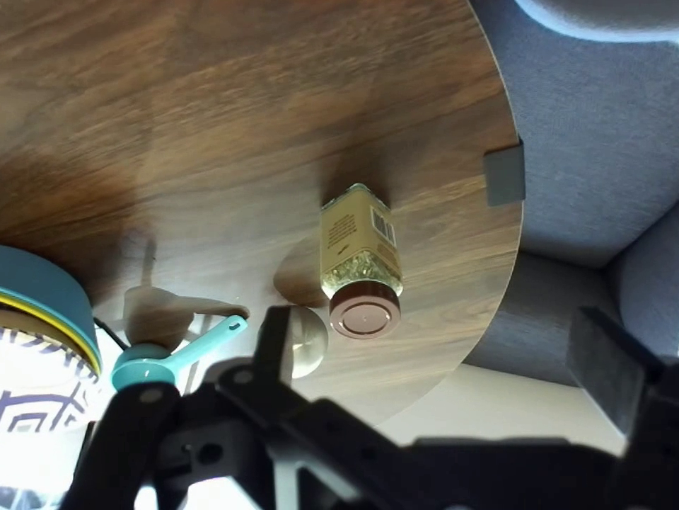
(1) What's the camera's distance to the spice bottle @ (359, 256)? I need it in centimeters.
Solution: The camera is 32.7 centimeters from the spice bottle @ (359, 256).
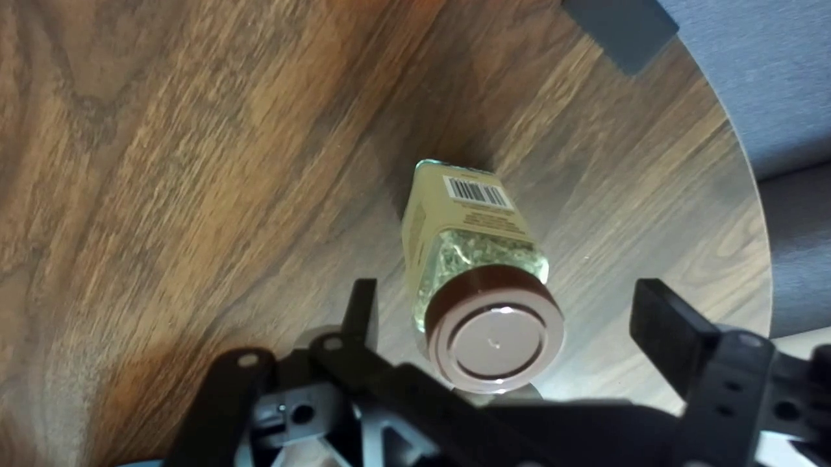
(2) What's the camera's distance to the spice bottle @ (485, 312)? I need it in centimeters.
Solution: The camera is 14.3 centimeters from the spice bottle @ (485, 312).
